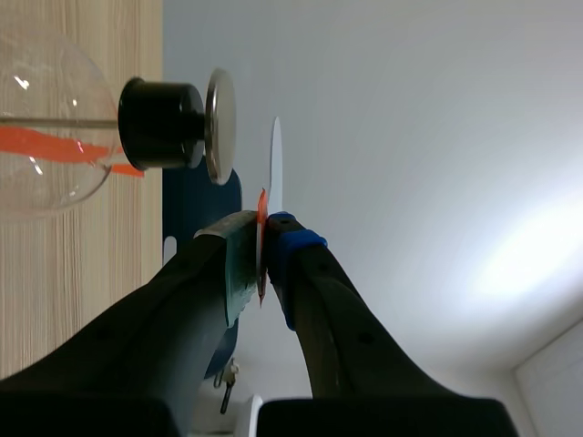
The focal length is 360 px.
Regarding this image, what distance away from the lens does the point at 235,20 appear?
945 millimetres

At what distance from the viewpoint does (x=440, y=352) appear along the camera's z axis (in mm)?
2094

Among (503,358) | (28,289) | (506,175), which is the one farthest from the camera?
(503,358)

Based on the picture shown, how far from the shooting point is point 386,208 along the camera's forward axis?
1371 mm

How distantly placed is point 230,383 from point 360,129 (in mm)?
2226

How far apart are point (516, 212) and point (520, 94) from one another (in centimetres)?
52.1

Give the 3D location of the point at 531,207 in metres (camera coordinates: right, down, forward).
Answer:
(0.932, -0.038, 1.404)

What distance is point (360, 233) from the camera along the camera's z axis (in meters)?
1.452

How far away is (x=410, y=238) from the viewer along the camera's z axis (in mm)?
1484

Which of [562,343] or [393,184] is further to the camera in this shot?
[562,343]

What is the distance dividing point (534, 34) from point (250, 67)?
0.804 metres

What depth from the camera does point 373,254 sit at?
1540 mm

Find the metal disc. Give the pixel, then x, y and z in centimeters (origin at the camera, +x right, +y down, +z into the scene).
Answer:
[219,126], at (-3.0, -3.5, 13.8)

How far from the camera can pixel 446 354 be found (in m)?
2.115

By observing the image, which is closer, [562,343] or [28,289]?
[28,289]

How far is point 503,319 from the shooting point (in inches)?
74.89

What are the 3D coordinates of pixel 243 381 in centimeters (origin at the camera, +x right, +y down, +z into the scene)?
(-40.3, 123.5, 266.0)

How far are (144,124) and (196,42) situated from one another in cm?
97.3

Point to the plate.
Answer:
[275, 164]
